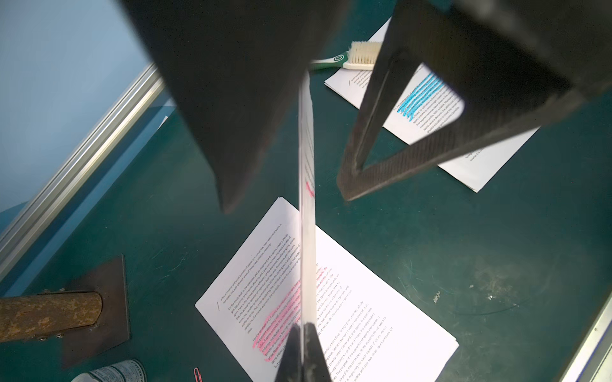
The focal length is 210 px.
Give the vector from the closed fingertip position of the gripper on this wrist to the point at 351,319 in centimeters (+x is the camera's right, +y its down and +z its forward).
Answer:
(6.5, 8.7, 18.9)

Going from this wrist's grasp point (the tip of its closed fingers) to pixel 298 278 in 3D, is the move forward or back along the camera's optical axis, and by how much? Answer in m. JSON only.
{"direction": "forward", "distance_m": 0.219}

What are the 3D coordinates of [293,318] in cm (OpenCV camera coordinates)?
(-1.1, 14.4, 30.1)

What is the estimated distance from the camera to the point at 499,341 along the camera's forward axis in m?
0.24

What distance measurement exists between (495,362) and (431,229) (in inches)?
5.91

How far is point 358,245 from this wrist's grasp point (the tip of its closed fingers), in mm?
227

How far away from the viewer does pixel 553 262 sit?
252 millimetres

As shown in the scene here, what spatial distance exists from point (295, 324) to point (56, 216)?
48.2 cm

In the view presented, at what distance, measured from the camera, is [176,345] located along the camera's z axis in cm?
33.1

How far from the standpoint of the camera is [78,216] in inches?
17.30

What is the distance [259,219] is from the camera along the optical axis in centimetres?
35.4

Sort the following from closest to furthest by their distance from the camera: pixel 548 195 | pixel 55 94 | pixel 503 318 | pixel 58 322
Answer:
pixel 503 318
pixel 548 195
pixel 58 322
pixel 55 94

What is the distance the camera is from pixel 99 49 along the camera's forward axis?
0.35m

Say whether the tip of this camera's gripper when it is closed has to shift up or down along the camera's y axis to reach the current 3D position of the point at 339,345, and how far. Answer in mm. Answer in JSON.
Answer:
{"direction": "down", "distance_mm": 117}

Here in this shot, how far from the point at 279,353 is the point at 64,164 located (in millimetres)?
497

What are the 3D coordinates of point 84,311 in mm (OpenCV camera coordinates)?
(-354, 157, 347)

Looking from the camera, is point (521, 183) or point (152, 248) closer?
point (521, 183)

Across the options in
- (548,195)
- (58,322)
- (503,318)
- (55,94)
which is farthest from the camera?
(55,94)

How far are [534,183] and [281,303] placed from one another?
36.9cm

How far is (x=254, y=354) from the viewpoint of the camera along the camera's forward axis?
30.1cm

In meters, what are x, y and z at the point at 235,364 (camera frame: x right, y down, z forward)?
(-0.095, 0.207, 0.304)

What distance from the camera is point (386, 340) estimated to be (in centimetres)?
26.9

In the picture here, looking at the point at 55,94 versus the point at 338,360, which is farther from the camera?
the point at 55,94

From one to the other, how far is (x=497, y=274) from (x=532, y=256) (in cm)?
4.5

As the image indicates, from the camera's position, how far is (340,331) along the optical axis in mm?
283

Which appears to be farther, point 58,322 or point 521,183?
point 58,322

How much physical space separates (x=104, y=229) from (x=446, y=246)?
60.6 centimetres
